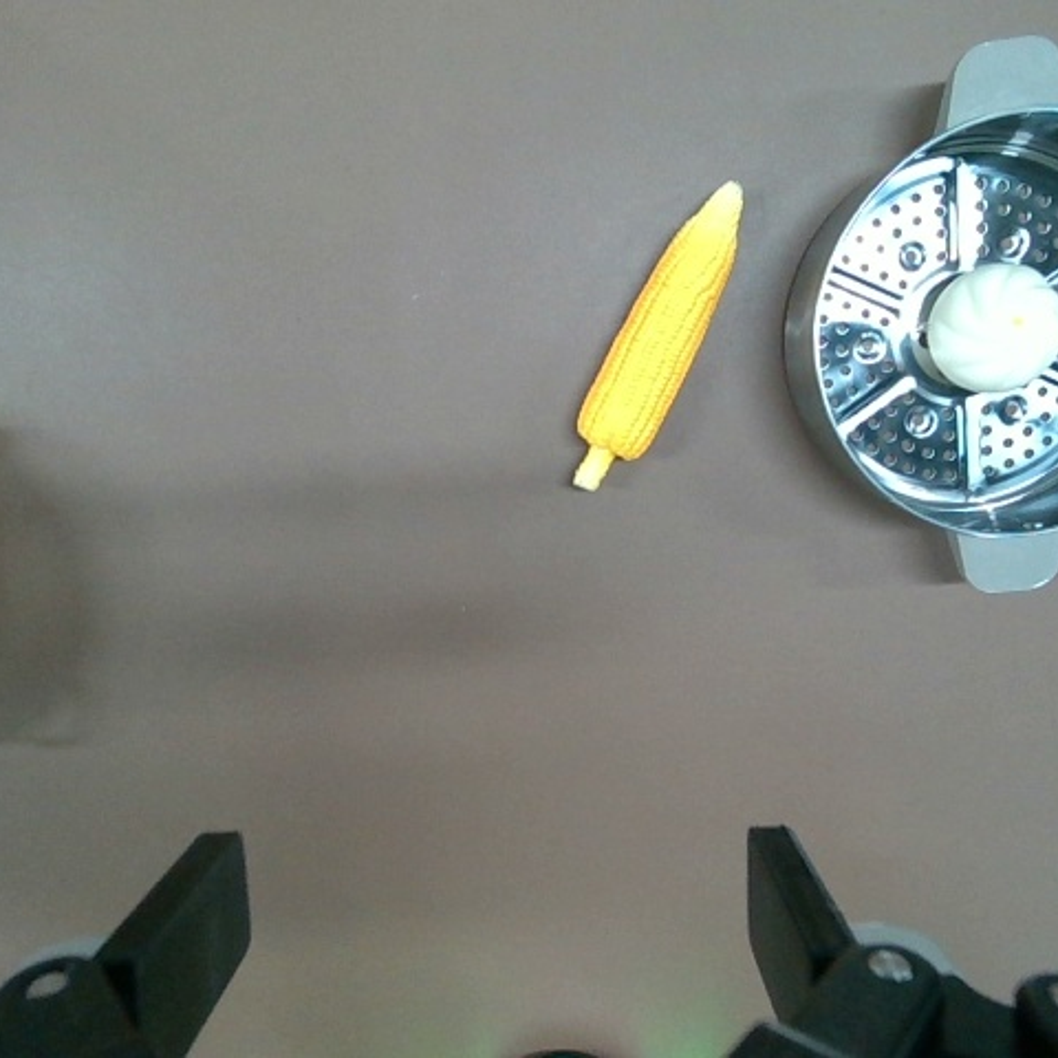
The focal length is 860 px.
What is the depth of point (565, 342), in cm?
56.8
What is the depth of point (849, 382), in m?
0.567
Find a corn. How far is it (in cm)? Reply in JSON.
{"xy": [631, 395], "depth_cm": 53.2}
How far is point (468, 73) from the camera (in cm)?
53.4
